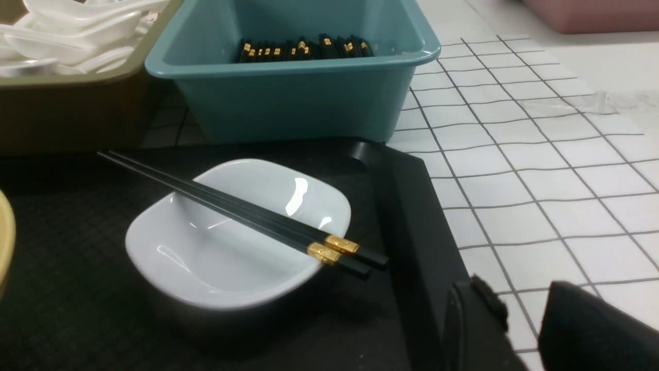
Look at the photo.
Which one's further back, the spot at pixel 337,273 or the spot at pixel 605,30?
A: the spot at pixel 605,30 B: the spot at pixel 337,273
Answer: A
The spot at pixel 593,335 — depth?
A: 89 millimeters B: 138 millimeters C: 337 millimeters D: 216 millimeters
Answer: A
Depth of the spot at pixel 9,39 from the viewer?
A: 1778 millimeters B: 420 millimeters C: 3657 millimeters D: 864 millimeters
Answer: B
How far is the spot at pixel 232,79 from me, looking through this camera?
A: 586 millimeters B: 211 millimeters C: 352 millimeters D: 127 millimeters
Answer: C
When you look at this picture and think about how far things are from the camera, which would you say is nearer, the spot at pixel 259,156 or the spot at pixel 195,220?
A: the spot at pixel 259,156 B: the spot at pixel 195,220
Answer: B
Please give distance of the spot at pixel 259,156 from the spot at pixel 593,335.
A: 48 millimeters B: 176 millimeters C: 92 millimeters D: 335 millimeters
Answer: D
